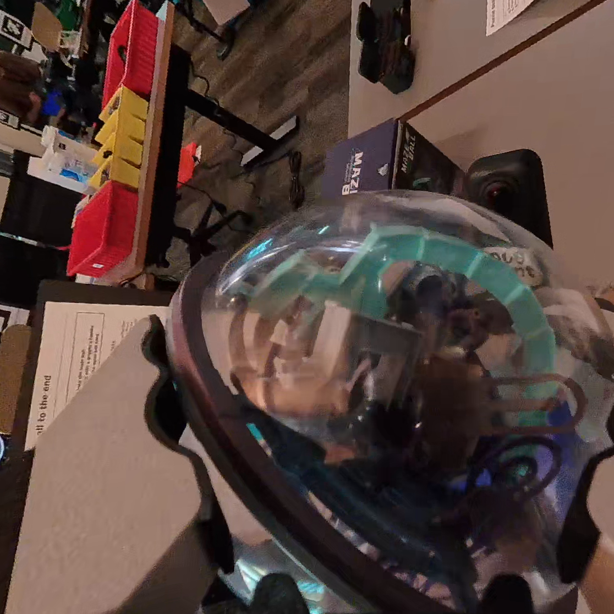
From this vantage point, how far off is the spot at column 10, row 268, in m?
It's about 2.97 meters away.
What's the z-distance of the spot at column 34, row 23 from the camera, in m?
It's roughly 4.38 meters from the lens.
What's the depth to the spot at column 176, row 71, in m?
Somewhere near 2.19 meters.
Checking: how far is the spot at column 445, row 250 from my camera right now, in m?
Its depth is about 0.13 meters.
